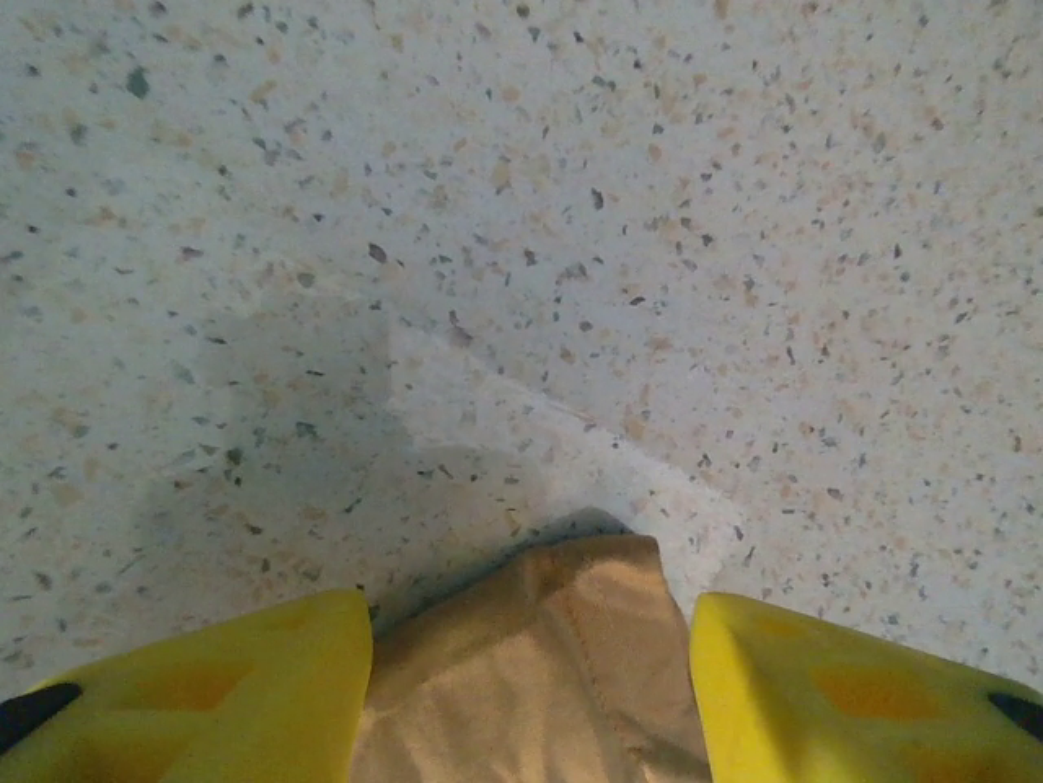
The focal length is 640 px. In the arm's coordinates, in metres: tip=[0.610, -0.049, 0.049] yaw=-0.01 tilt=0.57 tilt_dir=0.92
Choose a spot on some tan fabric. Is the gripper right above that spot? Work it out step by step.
Tan fabric: pixel (545, 676)
Going straight down, the gripper lands at: (478, 570)
Offset right in the picture ~ 0.011 m
Offset up in the picture ~ -0.020 m
Picture right, in the arm's axes = (cos(yaw), sin(yaw)) = (cos(-0.01), sin(-0.01)) = (1.000, -0.010)
Picture up, in the arm's axes = (-sin(yaw), cos(yaw)) = (0.010, 1.000)
Move = offset right * picture right + offset up * picture up = 0.011 * (1.000, -0.010) + (-0.020) * (0.010, 1.000) = (0.011, -0.020) m
Goal = tip + move = (0.610, -0.049) + (0.011, -0.020) = (0.621, -0.069) m
Distance to move = sqrt(0.011**2 + (-0.020)**2) = 0.023 m
Lined up (within 0.02 m)? 0.023 >= 0.02, so no
